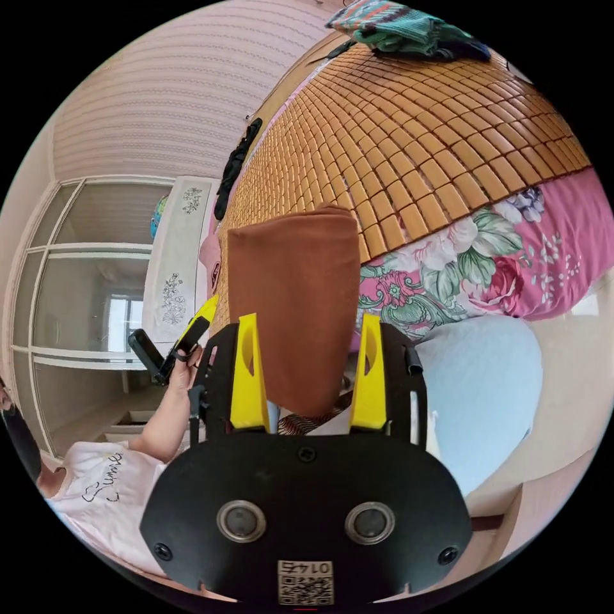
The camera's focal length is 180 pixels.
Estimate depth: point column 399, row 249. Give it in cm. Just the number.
20
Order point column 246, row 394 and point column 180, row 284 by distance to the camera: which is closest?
point column 246, row 394
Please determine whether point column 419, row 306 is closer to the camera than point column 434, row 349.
No.
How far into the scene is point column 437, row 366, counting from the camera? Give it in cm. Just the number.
14
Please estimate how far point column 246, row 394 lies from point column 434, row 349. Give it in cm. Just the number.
19
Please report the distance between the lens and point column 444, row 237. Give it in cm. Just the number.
16
